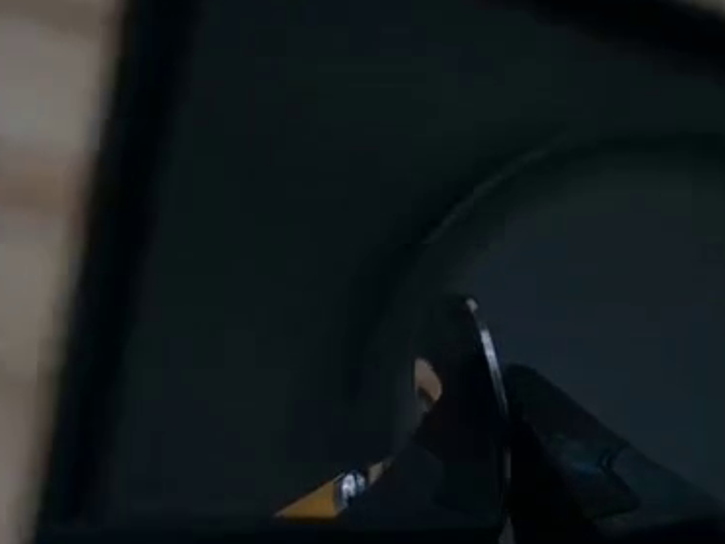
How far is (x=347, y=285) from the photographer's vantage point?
279 mm

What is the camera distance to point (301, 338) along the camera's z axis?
28.1 cm

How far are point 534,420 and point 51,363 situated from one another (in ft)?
0.830

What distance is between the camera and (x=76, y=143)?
0.270 metres

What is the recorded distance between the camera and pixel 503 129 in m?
0.272

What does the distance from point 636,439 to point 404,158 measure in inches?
6.78

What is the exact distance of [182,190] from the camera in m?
0.271

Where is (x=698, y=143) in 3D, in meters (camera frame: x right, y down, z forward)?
(0.154, -0.059, 0.272)

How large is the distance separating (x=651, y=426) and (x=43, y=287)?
27.7 cm

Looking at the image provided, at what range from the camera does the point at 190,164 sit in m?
0.270

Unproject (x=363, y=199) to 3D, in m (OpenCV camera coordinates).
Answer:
(0.001, -0.031, 0.274)

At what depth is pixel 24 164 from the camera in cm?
27.1

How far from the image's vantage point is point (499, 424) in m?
0.078

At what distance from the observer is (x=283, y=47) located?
0.871 ft

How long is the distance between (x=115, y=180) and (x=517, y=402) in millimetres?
218

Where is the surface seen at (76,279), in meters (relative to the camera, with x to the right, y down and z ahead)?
(-0.113, 0.003, 0.270)

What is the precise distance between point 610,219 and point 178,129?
18.7 centimetres

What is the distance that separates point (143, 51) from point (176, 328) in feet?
0.363
